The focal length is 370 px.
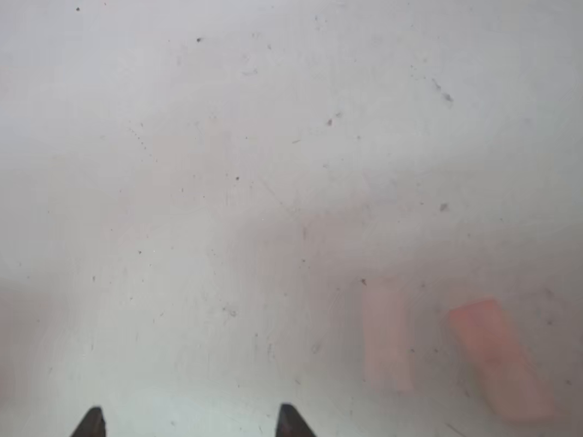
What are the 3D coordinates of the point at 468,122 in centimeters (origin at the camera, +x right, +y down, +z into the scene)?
(7.4, -4.0, 19.2)

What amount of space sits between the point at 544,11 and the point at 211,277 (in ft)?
0.619

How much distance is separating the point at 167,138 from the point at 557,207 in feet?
0.628

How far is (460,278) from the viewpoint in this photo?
0.174 m

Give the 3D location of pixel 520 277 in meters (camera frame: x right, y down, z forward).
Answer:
(0.082, 0.021, 0.171)

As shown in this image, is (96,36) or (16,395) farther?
(96,36)

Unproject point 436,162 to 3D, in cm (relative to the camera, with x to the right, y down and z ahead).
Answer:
(6.0, -2.4, 18.9)

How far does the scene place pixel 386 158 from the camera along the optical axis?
19.5 centimetres

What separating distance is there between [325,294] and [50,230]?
0.193 m

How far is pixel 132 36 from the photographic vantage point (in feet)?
0.862

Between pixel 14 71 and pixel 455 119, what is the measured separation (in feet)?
1.161

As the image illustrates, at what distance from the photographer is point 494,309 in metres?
0.169

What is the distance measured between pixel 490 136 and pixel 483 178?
18mm

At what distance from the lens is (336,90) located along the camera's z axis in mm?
211

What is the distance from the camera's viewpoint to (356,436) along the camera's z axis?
0.537 ft

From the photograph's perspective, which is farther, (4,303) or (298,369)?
(4,303)

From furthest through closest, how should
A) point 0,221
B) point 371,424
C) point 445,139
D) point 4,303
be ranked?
point 0,221
point 4,303
point 445,139
point 371,424

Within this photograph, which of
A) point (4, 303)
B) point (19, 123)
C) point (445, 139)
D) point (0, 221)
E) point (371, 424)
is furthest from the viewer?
point (19, 123)

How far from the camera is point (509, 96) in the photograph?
19.1cm

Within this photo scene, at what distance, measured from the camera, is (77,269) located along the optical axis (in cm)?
21.5

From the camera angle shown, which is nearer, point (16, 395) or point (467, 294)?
point (467, 294)

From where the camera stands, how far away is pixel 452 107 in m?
0.195

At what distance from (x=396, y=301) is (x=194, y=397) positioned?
0.104 metres
